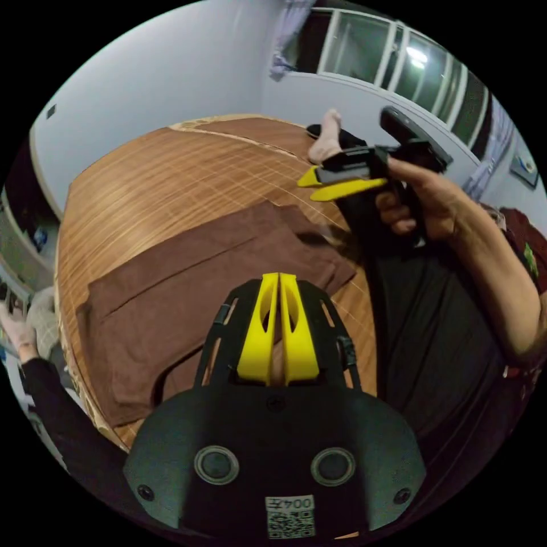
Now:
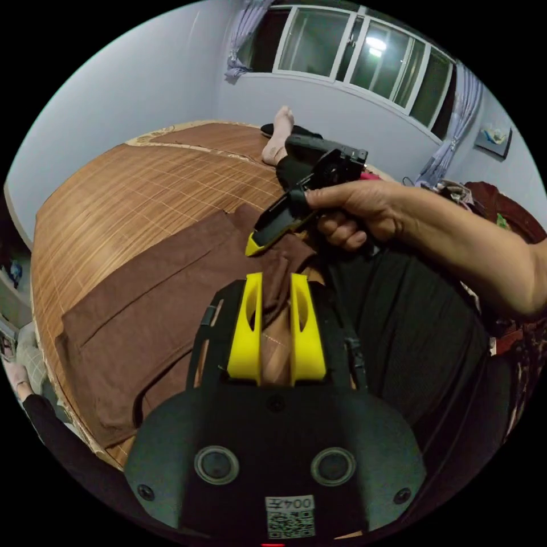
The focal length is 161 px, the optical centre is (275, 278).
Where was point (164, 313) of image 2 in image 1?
[204, 291]
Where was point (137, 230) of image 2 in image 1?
[182, 208]
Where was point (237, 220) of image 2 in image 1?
[286, 214]
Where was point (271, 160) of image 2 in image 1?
[318, 160]
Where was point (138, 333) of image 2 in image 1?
[173, 307]
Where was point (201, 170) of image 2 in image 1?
[249, 160]
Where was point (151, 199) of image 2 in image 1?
[199, 181]
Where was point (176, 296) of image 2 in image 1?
[219, 276]
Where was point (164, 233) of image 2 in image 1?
[211, 215]
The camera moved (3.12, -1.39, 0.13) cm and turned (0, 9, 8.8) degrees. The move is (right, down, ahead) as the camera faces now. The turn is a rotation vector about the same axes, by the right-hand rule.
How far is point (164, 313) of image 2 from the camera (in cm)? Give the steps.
In image 1: (204, 291)
Lens distortion: too large to triangulate
Depth by eye ~ 19.7 cm
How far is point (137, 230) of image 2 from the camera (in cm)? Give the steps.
In image 1: (182, 208)
Lens distortion: too large to triangulate
Depth by eye ~ 27.8 cm
